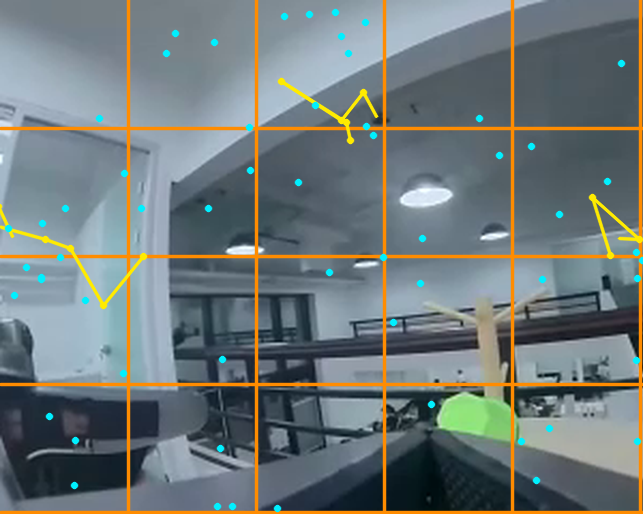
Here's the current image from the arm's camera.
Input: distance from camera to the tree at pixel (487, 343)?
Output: From the look of it, the tree at pixel (487, 343) is 1.0 feet from the camera.
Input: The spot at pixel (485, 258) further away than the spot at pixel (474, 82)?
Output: Yes
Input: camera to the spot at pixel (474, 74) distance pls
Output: The distance from the camera to the spot at pixel (474, 74) is 9.1 feet.
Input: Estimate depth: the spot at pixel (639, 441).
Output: The distance between the lens and the spot at pixel (639, 441) is 1.2 feet.
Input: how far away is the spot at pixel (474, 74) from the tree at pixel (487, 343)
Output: The tree at pixel (487, 343) and the spot at pixel (474, 74) are 11.2 feet apart.
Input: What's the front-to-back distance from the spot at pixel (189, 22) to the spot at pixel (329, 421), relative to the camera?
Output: The depth gap between the spot at pixel (189, 22) and the farther spot at pixel (329, 421) is 12.3 feet.
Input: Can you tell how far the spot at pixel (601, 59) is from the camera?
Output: The distance from the camera to the spot at pixel (601, 59) is 7.2 feet.
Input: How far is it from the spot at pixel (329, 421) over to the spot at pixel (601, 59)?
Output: The direct distance between the spot at pixel (329, 421) and the spot at pixel (601, 59) works out to 24.0 feet.
